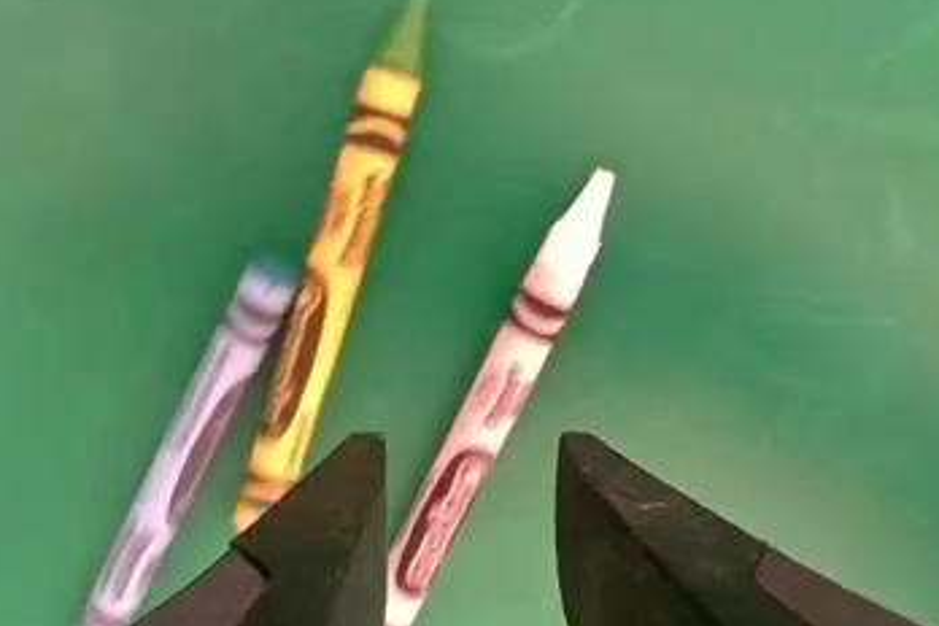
If the pale crayon located at (497, 433) were exchanged with the yellow crayon located at (335, 260), would the pale crayon located at (497, 433) have to travel rightward in the camera's view?
A) no B) yes
Answer: A
If the image is cropped to the columns between its right edge and the pale crayon located at (497, 433)'s center, is the yellow crayon located at (335, 260)'s center inside the crop?
A) no B) yes
Answer: A
